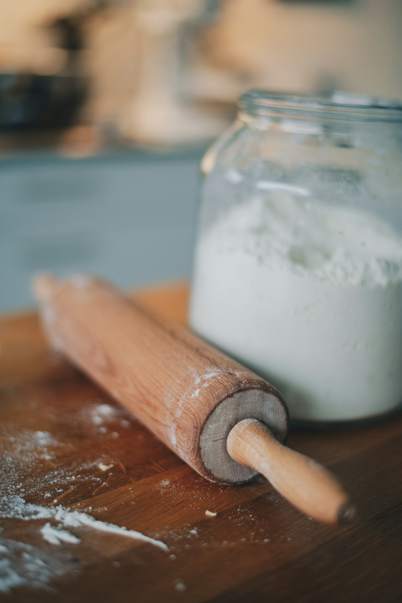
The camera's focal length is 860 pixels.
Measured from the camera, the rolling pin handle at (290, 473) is 43.3 cm away.
